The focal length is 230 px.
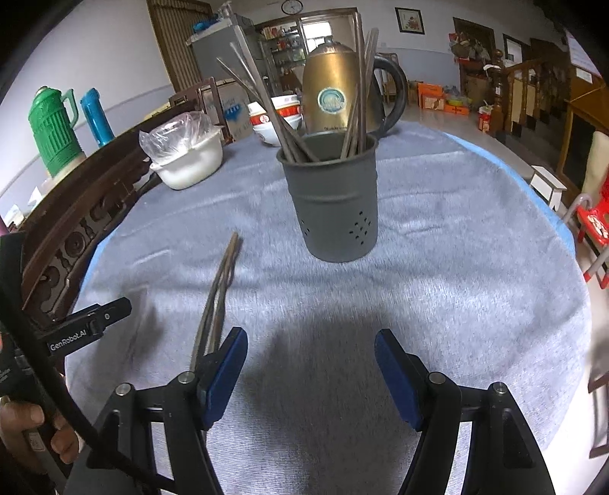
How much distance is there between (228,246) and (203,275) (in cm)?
4.3

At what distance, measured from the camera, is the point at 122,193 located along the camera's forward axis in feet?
1.521

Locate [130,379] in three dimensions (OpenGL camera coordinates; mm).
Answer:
(-183, -115, -170)

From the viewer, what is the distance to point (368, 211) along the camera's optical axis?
18.3 cm

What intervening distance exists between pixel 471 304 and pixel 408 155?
295mm

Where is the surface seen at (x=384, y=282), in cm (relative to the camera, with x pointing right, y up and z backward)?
(6.5, -1.2, -19.3)

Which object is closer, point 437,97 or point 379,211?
point 379,211

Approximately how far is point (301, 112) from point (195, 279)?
421 mm

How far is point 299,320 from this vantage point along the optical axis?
186mm

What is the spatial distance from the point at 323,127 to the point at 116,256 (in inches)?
18.13

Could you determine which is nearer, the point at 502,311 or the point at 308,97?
the point at 502,311

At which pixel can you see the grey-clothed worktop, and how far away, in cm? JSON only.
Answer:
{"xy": [438, 274], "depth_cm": 18.5}

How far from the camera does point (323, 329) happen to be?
177 millimetres

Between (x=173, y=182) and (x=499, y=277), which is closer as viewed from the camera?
(x=499, y=277)

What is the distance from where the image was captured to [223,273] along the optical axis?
0.781 feet

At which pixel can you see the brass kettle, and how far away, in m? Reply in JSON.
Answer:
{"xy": [339, 88], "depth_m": 0.315}

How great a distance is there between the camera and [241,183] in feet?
1.257

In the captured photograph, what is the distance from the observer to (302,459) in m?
0.115

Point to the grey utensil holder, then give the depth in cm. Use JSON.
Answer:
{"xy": [335, 213], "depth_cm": 17.6}

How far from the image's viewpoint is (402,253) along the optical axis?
210mm
